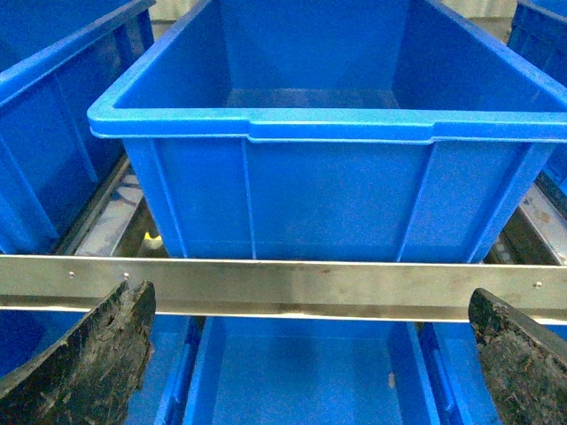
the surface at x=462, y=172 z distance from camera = 0.262m
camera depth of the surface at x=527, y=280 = 0.304m
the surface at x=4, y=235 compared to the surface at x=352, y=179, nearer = the surface at x=352, y=179
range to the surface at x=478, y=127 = 0.225m
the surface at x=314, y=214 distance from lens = 0.296m
